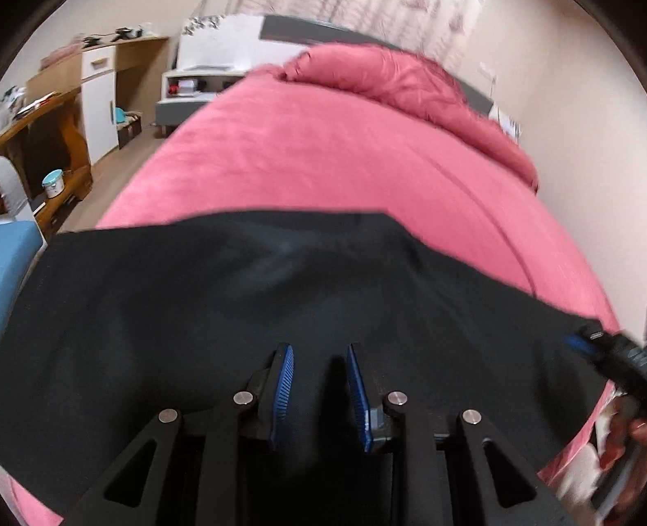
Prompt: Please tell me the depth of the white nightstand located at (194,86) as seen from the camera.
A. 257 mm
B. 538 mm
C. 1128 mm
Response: C

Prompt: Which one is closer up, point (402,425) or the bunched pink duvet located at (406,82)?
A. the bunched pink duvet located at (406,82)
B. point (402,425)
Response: B

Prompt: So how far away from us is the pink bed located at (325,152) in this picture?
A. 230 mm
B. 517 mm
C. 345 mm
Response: C

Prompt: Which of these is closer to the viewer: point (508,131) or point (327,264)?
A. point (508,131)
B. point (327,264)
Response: B

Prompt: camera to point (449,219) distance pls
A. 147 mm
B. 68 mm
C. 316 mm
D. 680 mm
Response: C

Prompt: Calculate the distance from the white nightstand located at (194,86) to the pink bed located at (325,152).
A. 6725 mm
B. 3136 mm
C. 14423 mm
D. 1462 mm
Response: D

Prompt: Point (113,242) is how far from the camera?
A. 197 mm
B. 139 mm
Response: B

